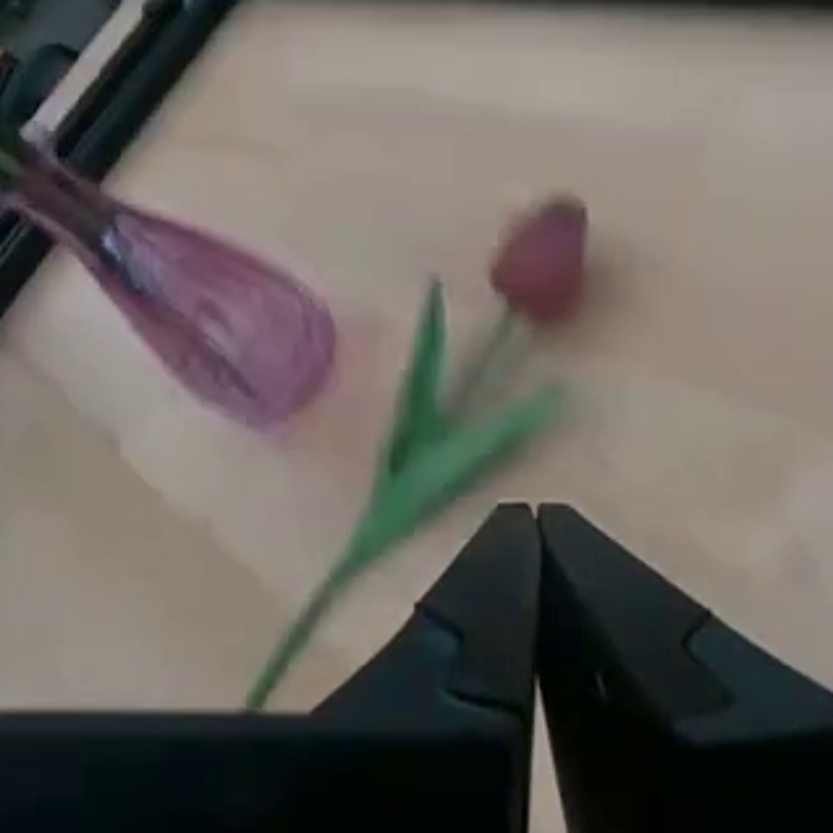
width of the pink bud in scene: 1.2 inches
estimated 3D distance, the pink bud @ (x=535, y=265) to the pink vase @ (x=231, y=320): 4.8 inches
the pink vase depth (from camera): 13.1 inches
